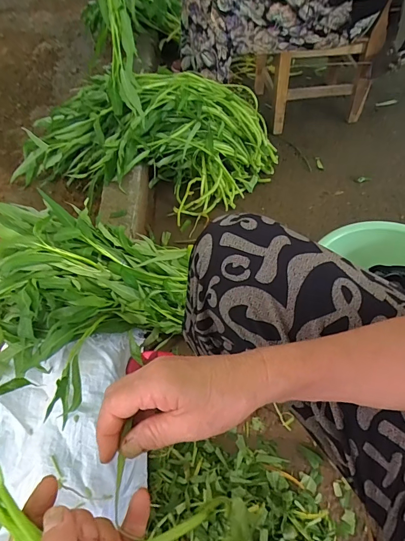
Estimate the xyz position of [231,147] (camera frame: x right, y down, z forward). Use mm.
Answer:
(87, -363, 1084)

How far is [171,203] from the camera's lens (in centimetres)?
112.1

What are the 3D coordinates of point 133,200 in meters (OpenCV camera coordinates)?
(-0.175, -0.177, 0.927)

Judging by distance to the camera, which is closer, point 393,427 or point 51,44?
point 393,427

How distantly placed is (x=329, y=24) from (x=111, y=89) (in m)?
0.640

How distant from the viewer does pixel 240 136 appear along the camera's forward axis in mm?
1089

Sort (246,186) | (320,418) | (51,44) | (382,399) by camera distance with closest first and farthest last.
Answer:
1. (382,399)
2. (320,418)
3. (246,186)
4. (51,44)

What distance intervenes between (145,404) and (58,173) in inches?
39.69

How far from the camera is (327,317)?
333 mm

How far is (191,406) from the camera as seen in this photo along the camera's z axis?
0.840 feet

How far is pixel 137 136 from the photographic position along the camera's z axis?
0.920 meters

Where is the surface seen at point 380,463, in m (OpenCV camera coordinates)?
(0.158, 0.170, 0.324)

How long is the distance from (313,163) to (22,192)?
933 mm

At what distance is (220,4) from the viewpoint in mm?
963

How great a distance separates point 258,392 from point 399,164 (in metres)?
1.133

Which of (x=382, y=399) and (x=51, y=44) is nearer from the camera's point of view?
(x=382, y=399)

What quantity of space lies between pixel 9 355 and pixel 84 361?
0.124 metres

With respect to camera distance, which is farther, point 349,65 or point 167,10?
point 167,10

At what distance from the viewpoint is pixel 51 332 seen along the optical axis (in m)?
0.602

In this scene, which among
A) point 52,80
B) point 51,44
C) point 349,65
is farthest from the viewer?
point 51,44

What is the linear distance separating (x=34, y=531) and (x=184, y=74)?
108.3 centimetres

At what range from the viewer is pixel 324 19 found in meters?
1.013

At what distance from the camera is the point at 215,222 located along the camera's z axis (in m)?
0.405
